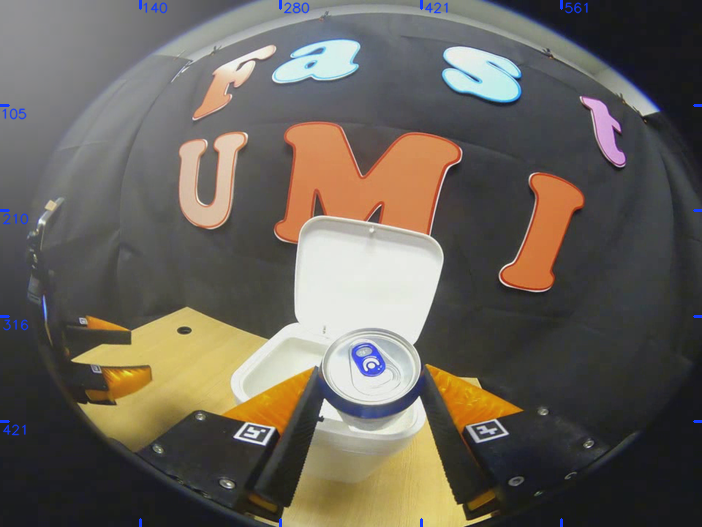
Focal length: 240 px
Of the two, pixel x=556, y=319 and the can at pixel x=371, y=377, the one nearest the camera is the can at pixel x=371, y=377.
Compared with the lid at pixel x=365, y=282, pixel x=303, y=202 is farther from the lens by 0.160 m.
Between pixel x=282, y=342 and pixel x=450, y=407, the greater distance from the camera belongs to pixel x=282, y=342.
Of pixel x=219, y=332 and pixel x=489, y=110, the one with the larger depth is pixel x=219, y=332.
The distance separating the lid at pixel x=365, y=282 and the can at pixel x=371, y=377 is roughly 0.197 m.
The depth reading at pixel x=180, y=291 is 0.718 m.
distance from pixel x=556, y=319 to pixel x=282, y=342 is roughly 0.621 m
